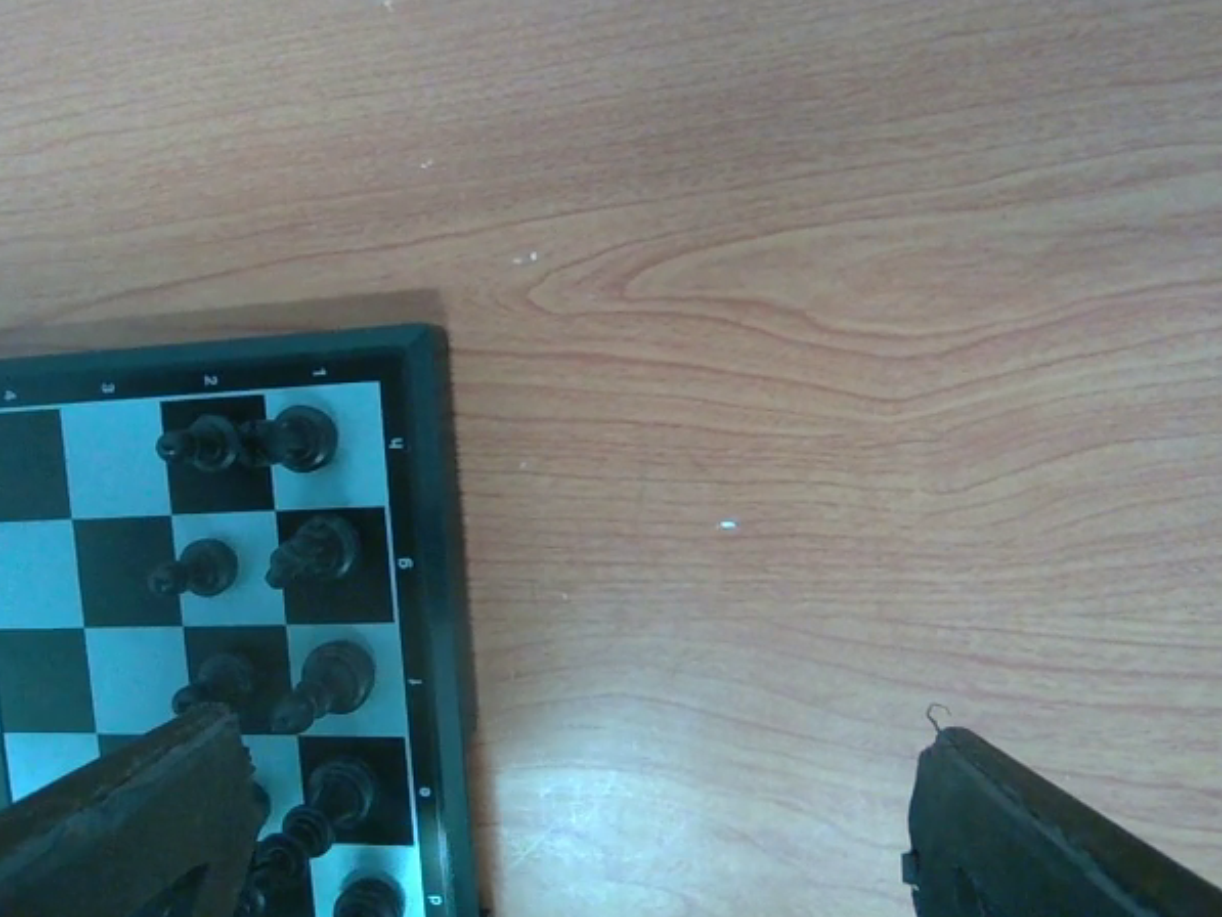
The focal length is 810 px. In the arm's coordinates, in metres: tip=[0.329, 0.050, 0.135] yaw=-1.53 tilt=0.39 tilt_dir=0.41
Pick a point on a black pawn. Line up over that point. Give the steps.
Black pawn: at (338, 676)
Spot straight below the gripper: (656, 564)
Gap right in the image ≈ -0.080 m
Gap up in the image ≈ -0.028 m
Image right, in the arm's axes = (cos(yaw), sin(yaw)) = (cos(-1.53), sin(-1.53)) = (0.041, -0.999)
Image up, in the arm's axes = (-sin(yaw), cos(yaw)) = (0.999, 0.041)
Move = gap right × image right + gap up × image up = -0.080 × (0.041, -0.999) + (-0.028) × (0.999, 0.041) = (-0.031, 0.079) m
Target = tip + move = (0.329, 0.050) + (-0.031, 0.079) = (0.298, 0.129) m
Length of the move = √((-0.031)² + 0.079²) = 0.085 m
Lined up before the move (within 0.02 m)? 0.085 ≥ 0.02, so no
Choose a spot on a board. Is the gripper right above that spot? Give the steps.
Board: at (56, 656)
Spot straight below the gripper: (656, 564)
Gap right in the image ≈ -0.172 m
Gap up in the image ≈ -0.030 m
Image right, in the arm's axes = (cos(yaw), sin(yaw)) = (cos(-1.53), sin(-1.53)) = (0.041, -0.999)
Image up, in the arm's axes = (-sin(yaw), cos(yaw)) = (0.999, 0.041)
Move = gap right × image right + gap up × image up = -0.172 × (0.041, -0.999) + (-0.030) × (0.999, 0.041) = (-0.037, 0.171) m
Target = tip + move = (0.329, 0.050) + (-0.037, 0.171) = (0.292, 0.221) m
Length of the move = √((-0.037)² + 0.171²) = 0.175 m
Lined up (within 0.02 m)? 0.175 ≥ 0.02, so no
